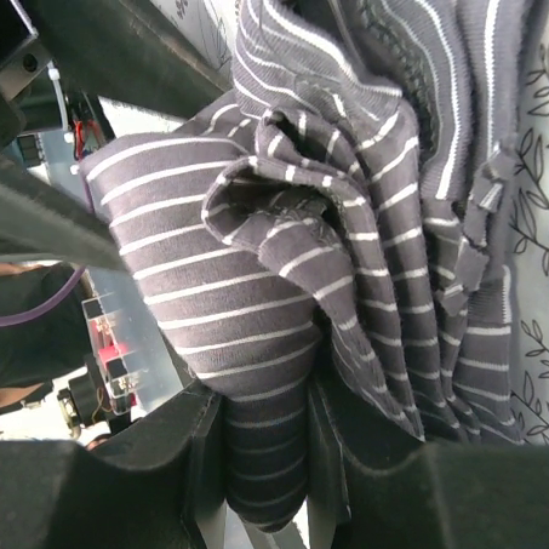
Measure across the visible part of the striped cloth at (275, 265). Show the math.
Physical size ≈ 7.5 cm
Opposite edges: (127, 265), (503, 265)
Size in pixels = 503 - 127 = 376 px
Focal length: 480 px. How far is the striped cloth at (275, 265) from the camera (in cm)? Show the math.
Distance = focal length * physical size / size in pixels = 480 * 7.5 / 376 = 9.6 cm
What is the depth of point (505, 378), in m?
0.09
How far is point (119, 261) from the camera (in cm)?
11.4
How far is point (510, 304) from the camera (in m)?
0.09
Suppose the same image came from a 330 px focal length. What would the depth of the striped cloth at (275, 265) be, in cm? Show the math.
Distance = focal length * physical size / size in pixels = 330 * 7.5 / 376 = 6.6 cm
